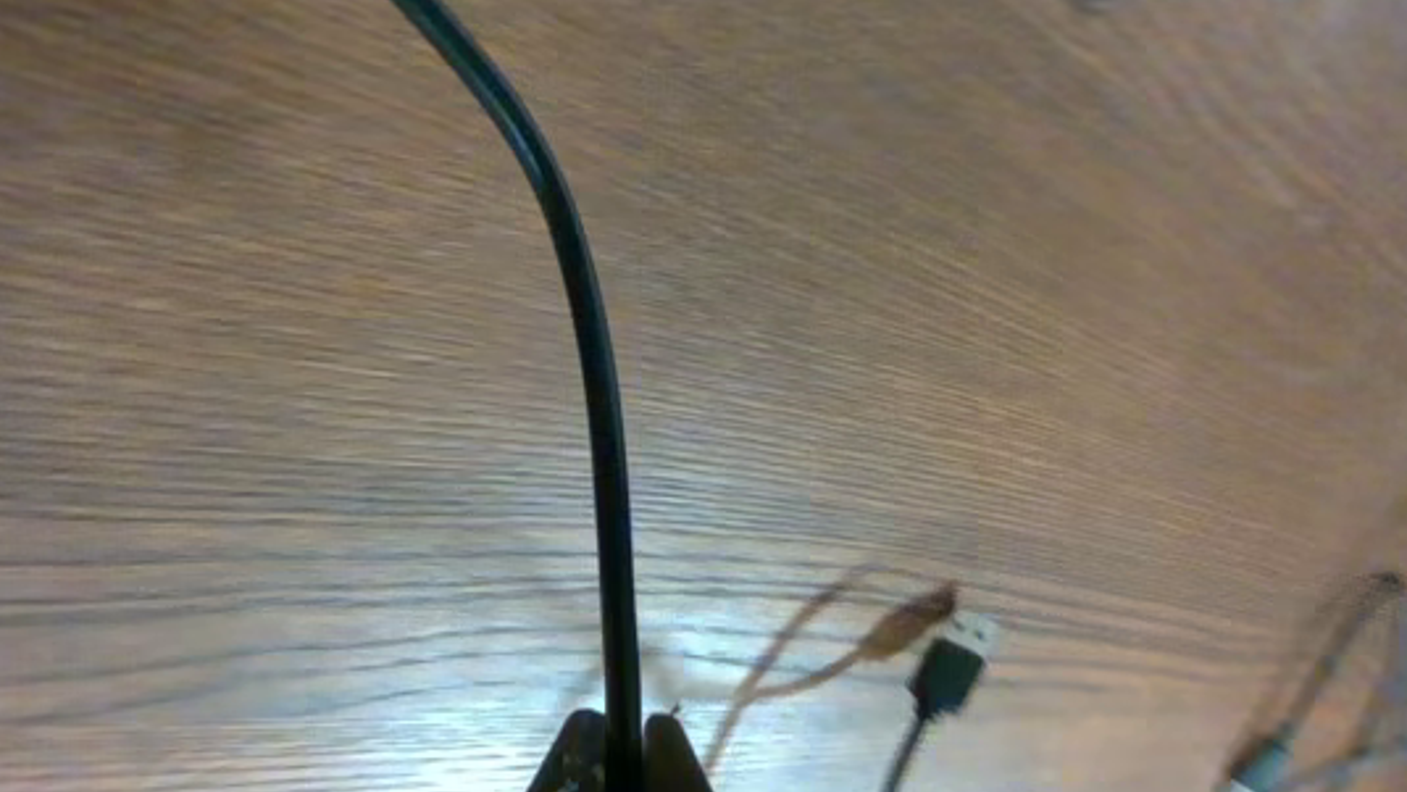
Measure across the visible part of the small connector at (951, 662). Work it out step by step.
Actual size ≈ 3.4 cm
Endpoints: (923, 716), (978, 614)
Size in the image = √((978 - 923)² + (716 - 614)²) = 116 px
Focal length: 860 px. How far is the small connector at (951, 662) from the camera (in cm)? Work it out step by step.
Depth = focal length · actual size / size in the image = 860 · 3.4 / 116 = 25.2 cm
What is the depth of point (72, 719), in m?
0.133
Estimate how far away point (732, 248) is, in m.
0.167
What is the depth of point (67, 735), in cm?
13.3
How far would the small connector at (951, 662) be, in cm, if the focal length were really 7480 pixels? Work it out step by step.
Depth = focal length · actual size / size in the image = 7480 · 3.4 / 116 = 219.2 cm
